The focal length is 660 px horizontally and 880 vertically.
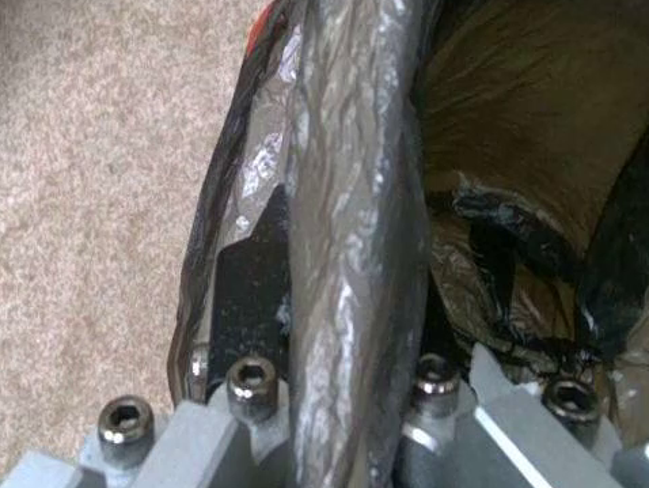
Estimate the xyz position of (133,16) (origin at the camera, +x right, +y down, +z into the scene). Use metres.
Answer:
(-0.193, -0.170, 0.632)

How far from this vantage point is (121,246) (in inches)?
21.41

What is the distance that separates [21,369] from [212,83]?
0.25 meters

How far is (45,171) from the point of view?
1.894ft

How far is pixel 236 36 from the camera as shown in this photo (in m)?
0.61

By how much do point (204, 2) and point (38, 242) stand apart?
23.5 centimetres

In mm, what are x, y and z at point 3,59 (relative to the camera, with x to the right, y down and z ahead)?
(-328, -140, 628)

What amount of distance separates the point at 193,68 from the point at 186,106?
0.110ft

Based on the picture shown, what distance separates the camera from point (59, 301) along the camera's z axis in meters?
0.53

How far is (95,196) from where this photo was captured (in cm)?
56.3

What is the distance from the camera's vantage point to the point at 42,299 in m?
0.53

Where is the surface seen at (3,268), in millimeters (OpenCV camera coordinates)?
(-279, 17, 545)

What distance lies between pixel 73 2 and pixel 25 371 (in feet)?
0.98

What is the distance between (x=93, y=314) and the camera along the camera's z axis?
1.718 feet

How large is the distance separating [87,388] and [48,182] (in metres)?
0.16

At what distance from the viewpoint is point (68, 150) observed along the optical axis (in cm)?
58.4

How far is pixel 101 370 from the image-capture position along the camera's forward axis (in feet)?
1.66
